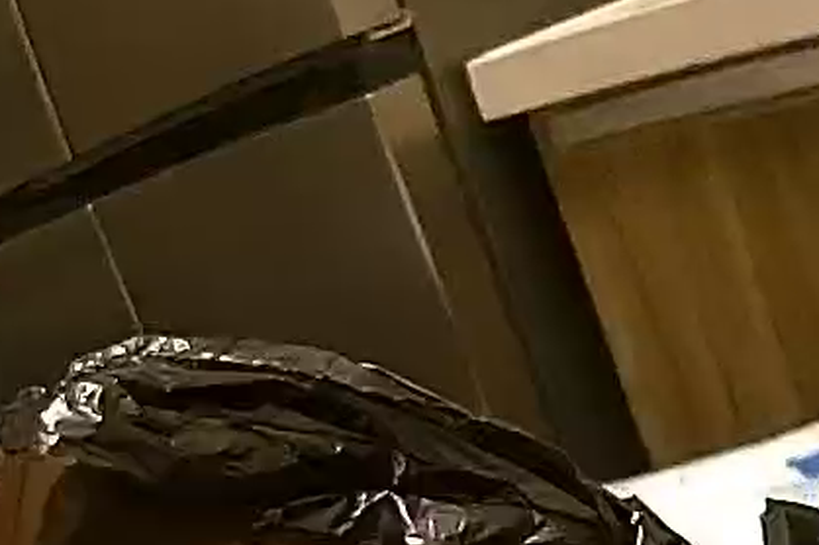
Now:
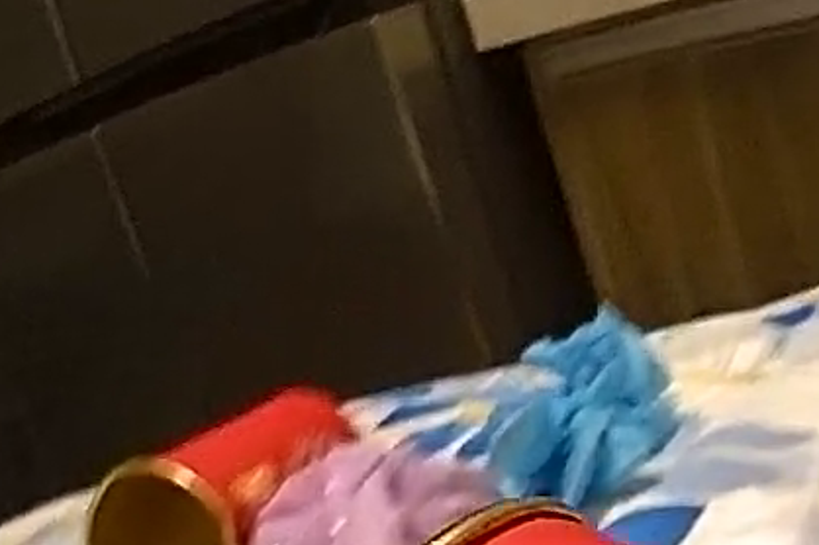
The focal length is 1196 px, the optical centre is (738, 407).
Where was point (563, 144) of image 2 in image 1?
[576, 214]
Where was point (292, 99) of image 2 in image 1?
[288, 179]
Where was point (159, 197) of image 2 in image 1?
[158, 277]
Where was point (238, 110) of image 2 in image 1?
[233, 190]
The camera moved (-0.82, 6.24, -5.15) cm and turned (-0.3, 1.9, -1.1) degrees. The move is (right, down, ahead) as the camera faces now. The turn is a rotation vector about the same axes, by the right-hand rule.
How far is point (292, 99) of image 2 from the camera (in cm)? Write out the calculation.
Same point in image 1: (288, 179)
Lens distortion: too large to triangulate
Estimated depth ≈ 88.6 cm
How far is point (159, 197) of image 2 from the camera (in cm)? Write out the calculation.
Same point in image 1: (158, 277)
Lens distortion: too large to triangulate
Estimated depth ≈ 98.2 cm
